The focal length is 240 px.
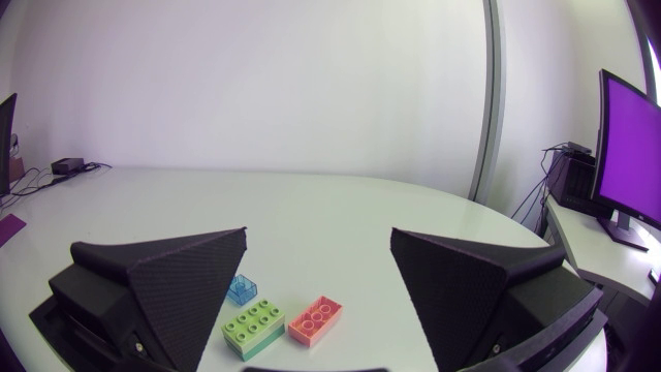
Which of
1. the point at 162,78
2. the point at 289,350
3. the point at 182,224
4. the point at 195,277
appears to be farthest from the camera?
the point at 162,78

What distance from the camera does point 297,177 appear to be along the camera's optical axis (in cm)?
75.3

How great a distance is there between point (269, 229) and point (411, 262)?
1.279 ft

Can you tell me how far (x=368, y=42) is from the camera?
68.5 cm

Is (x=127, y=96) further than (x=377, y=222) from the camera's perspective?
Yes

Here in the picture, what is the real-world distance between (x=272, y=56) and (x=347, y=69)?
0.250 m

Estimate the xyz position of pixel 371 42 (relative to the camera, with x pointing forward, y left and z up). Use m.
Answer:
(0.686, -0.164, 0.437)

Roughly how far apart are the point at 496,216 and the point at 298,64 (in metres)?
0.751

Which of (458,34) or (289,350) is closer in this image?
(289,350)

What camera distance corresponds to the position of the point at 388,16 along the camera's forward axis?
0.654 m

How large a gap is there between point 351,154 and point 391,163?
154mm

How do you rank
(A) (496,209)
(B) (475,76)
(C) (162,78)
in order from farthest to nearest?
(A) (496,209) → (B) (475,76) → (C) (162,78)

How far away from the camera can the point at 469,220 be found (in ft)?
1.620

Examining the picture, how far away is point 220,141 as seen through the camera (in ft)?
2.500

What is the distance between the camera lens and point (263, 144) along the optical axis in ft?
2.544

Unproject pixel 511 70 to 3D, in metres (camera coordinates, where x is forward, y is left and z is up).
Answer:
(0.733, -0.868, 0.472)

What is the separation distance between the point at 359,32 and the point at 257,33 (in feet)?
1.109

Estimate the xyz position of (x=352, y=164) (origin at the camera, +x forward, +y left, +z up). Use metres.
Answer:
(0.815, -0.107, 0.032)

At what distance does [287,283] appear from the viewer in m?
0.306

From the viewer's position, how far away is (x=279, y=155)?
79.1 centimetres

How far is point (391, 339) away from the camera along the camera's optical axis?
21.5 cm

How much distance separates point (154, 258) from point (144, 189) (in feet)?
2.361

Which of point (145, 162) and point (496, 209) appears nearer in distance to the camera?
point (145, 162)
